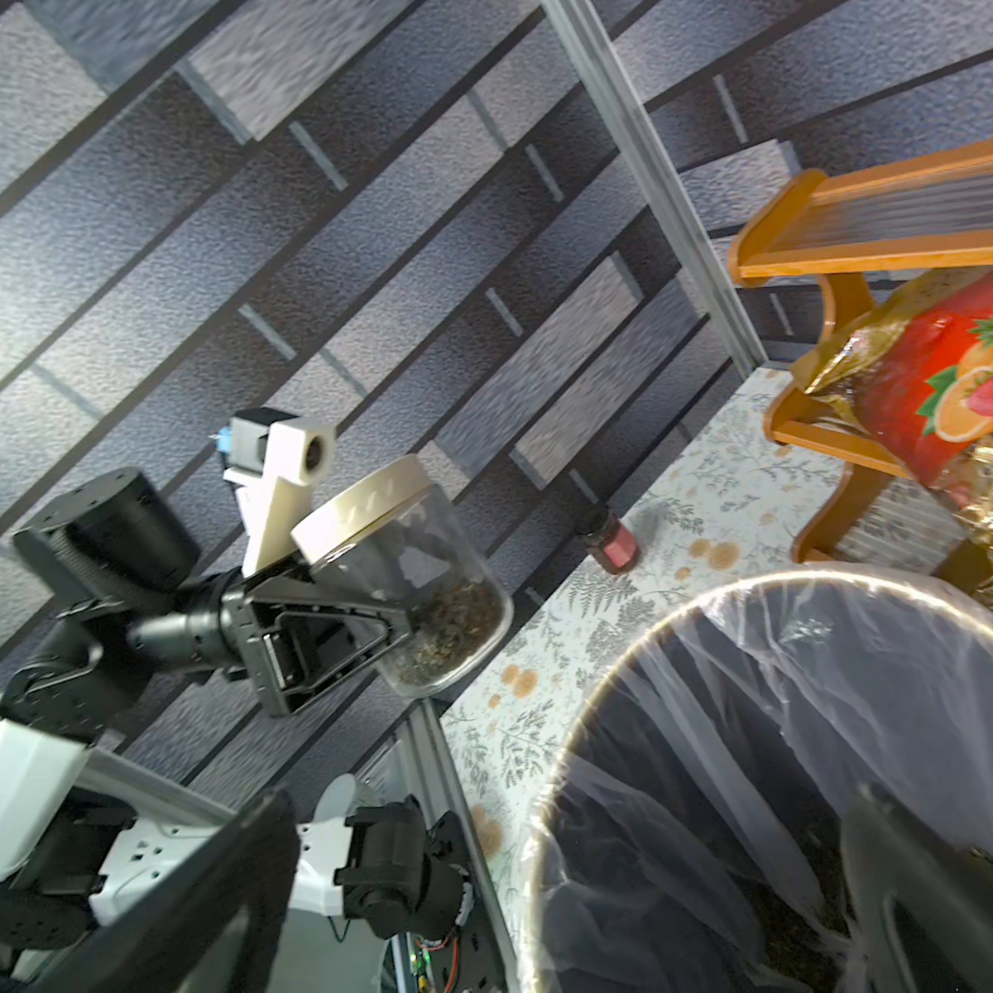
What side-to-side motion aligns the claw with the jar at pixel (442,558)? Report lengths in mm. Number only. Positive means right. -73
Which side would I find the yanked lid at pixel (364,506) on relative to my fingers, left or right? left
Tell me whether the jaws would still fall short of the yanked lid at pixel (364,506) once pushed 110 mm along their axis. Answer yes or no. yes
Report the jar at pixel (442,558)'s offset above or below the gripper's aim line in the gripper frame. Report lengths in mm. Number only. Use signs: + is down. 84
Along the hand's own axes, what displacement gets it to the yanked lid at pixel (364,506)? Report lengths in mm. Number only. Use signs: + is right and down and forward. -109, 48, 203
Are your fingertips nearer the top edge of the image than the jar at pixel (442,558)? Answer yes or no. no
